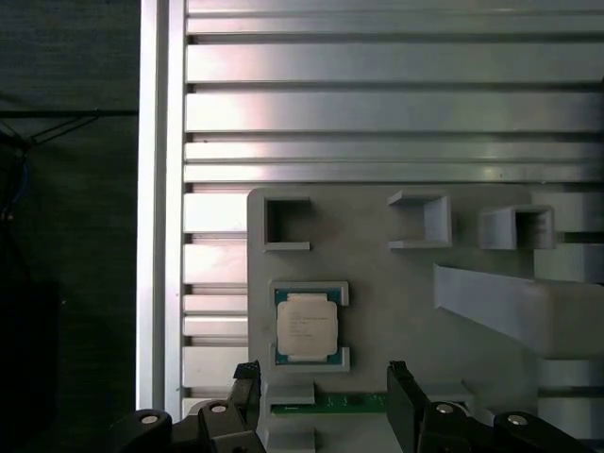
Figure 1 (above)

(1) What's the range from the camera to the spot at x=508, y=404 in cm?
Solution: approx. 28.0 centimetres
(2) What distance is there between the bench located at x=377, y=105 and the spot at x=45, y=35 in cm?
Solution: approx. 136.0 centimetres
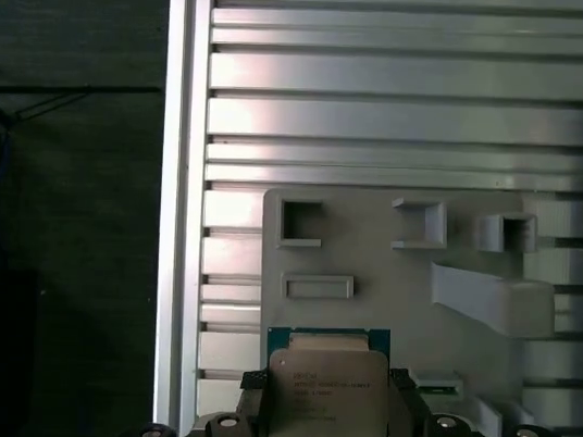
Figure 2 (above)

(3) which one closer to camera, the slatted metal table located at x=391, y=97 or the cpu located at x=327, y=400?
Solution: the cpu
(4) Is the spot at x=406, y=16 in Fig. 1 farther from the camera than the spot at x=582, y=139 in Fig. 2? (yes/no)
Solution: no
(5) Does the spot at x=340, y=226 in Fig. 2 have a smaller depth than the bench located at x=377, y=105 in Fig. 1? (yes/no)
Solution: no
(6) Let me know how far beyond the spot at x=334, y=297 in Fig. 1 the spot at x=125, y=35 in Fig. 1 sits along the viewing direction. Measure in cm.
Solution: approx. 90.9 centimetres
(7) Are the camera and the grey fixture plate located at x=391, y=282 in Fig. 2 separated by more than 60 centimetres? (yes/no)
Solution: no
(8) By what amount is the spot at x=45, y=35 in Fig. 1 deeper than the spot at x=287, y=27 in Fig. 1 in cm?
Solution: approx. 89.1 centimetres
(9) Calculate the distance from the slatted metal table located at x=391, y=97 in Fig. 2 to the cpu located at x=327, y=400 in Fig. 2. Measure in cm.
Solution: approx. 28.5 centimetres
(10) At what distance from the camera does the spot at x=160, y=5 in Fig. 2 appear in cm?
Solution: approx. 125.1 centimetres
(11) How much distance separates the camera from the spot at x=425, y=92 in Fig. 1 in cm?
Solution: approx. 29.5 centimetres
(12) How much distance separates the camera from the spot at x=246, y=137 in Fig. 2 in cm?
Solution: approx. 37.2 centimetres
